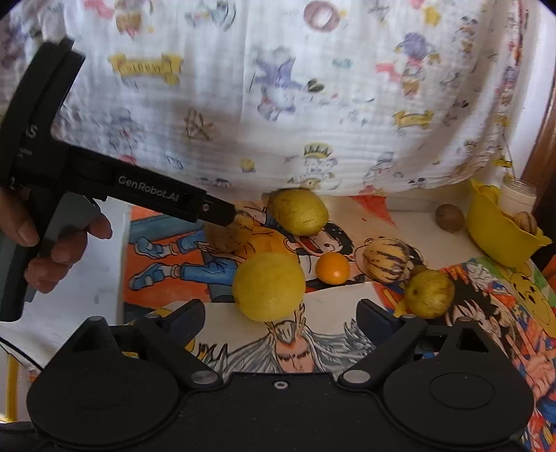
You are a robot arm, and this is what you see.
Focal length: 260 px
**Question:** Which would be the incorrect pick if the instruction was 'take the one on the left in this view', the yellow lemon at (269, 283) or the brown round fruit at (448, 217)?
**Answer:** the brown round fruit

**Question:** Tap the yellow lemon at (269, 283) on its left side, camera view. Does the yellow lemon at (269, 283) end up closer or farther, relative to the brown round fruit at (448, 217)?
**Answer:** closer

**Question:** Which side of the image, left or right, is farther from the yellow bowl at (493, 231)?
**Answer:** left

